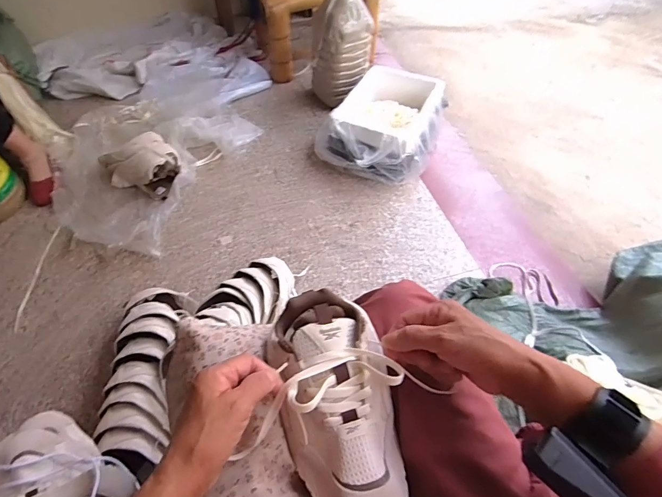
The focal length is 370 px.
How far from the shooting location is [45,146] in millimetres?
1134

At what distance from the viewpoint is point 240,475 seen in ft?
1.09

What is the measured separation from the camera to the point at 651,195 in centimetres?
129.9

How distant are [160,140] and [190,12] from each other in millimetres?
1201

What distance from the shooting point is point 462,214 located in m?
1.10

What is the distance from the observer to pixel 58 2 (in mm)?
1877

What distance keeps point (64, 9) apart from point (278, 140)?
1.72 metres

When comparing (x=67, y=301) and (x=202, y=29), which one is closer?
(x=67, y=301)

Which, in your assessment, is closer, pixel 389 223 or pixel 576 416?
pixel 576 416

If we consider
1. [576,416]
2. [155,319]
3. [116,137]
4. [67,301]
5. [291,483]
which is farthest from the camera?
[116,137]

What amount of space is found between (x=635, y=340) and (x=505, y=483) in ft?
1.98

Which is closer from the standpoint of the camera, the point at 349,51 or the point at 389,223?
the point at 389,223

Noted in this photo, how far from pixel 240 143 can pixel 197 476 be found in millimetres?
1129

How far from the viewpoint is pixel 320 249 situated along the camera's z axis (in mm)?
1010

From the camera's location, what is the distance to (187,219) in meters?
1.06

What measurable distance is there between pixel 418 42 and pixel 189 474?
1874 millimetres

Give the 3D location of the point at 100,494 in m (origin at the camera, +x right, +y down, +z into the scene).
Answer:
(-0.302, 0.321, 0.471)

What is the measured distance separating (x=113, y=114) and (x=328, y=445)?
1.38 m

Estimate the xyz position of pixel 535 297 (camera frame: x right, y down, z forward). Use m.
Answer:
(0.493, 0.118, 0.946)

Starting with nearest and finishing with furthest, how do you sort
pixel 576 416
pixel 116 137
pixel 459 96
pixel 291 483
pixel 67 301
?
pixel 576 416, pixel 291 483, pixel 67 301, pixel 116 137, pixel 459 96

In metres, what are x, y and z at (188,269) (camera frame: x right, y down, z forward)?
(-0.381, 0.056, 0.965)

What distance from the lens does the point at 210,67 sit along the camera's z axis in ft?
4.72

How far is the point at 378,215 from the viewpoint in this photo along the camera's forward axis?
1.09 metres
